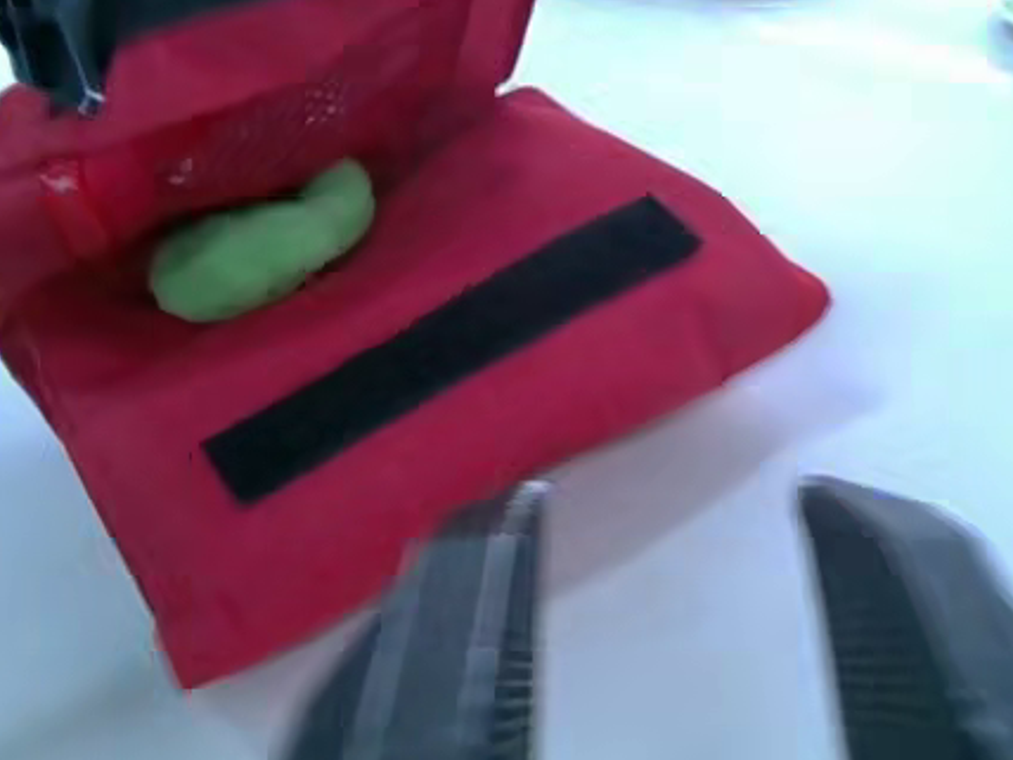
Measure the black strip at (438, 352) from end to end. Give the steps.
Real size ~ 12.7 cm
Edge pixels: (221, 475), (676, 218)
Size in the image = sqrt((676 - 221)**2 + (475 - 218)**2) = 523 px
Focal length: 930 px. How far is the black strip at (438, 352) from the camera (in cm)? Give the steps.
Distance = focal length * real size / size in the image = 930 * 12.7 / 523 = 22.6 cm
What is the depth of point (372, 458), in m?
0.20
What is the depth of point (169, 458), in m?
0.21
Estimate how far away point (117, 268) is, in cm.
23.6
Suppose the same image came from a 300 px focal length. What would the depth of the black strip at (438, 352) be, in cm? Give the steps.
Distance = focal length * real size / size in the image = 300 * 12.7 / 523 = 7.3 cm
